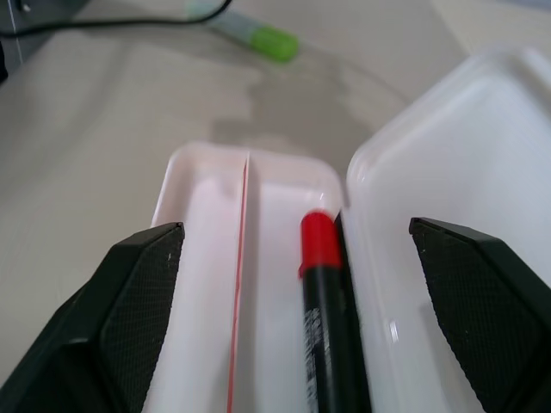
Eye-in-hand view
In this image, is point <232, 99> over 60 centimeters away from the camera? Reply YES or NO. NO.
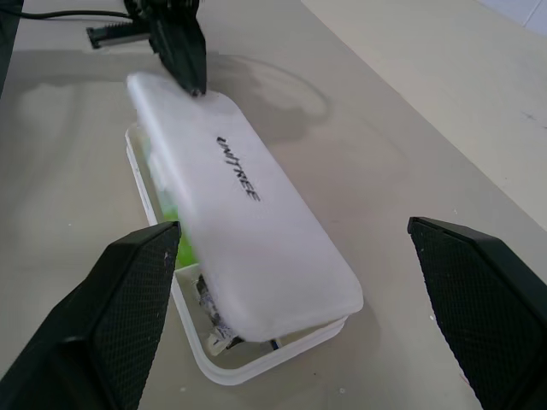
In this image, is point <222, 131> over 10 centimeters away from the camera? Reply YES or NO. YES.
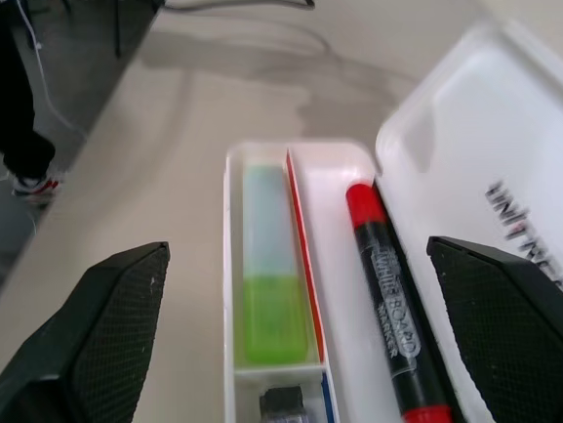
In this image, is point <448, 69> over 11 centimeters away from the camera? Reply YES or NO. YES.
